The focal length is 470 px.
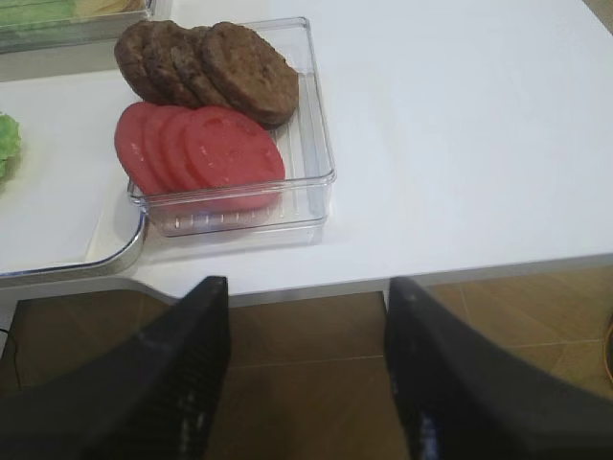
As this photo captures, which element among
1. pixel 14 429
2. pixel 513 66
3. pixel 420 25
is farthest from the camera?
pixel 420 25

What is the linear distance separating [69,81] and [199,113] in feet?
0.65

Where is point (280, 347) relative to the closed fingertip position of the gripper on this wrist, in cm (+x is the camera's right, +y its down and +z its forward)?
(-6.9, 29.1, 100.0)

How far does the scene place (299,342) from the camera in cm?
112.6

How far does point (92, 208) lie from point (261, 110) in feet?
0.48

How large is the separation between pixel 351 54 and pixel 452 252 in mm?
241

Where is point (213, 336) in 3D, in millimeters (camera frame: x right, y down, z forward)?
(-21, 27, 103)

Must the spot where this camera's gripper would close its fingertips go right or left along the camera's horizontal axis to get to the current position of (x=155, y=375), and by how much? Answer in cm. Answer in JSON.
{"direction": "left", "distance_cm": 2.3}

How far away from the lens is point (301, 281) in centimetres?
30.9

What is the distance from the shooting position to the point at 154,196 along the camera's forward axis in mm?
294

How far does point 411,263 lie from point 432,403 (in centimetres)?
23.5

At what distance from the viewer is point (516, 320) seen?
42.95 inches

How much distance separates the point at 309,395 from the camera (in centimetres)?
105.2

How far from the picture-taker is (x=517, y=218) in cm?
33.1

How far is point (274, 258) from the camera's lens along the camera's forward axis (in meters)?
0.32

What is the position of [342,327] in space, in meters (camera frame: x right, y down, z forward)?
(0.082, 0.274, 1.146)

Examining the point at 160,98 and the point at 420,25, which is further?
the point at 420,25

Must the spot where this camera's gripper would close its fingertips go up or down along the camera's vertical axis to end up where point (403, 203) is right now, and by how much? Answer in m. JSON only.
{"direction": "up", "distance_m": 0.034}

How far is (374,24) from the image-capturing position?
19.32 inches

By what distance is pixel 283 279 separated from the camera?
1.018 ft

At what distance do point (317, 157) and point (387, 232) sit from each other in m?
0.09

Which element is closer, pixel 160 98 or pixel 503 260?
pixel 503 260

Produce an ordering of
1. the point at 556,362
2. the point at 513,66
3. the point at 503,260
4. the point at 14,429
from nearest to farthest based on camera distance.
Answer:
1. the point at 14,429
2. the point at 503,260
3. the point at 513,66
4. the point at 556,362

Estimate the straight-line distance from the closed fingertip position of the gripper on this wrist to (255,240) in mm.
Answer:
212

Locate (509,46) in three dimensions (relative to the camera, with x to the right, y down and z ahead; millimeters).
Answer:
(193, -163, 456)

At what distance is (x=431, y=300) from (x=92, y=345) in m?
1.20

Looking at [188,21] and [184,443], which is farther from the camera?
[188,21]
